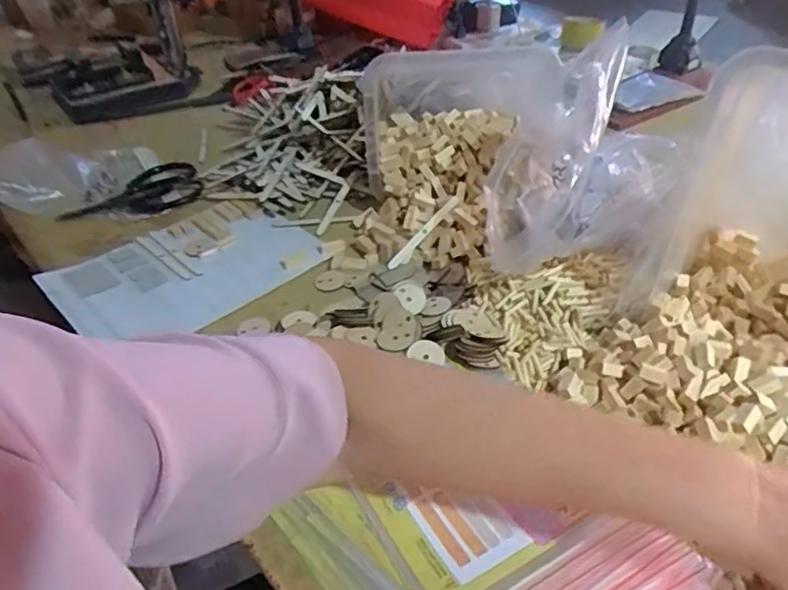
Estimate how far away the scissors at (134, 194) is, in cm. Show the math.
Edges: (59, 220), (198, 177)
Physical size across the line of sight ≈ 18.9 cm
Size in pixels = sqrt((198 - 59)^2 + (220 - 177)^2) = 145 px
Focal length ≈ 610 px
Depth = focal length * physical size / size in pixels = 610 * 18.9 / 145 = 79.5 cm
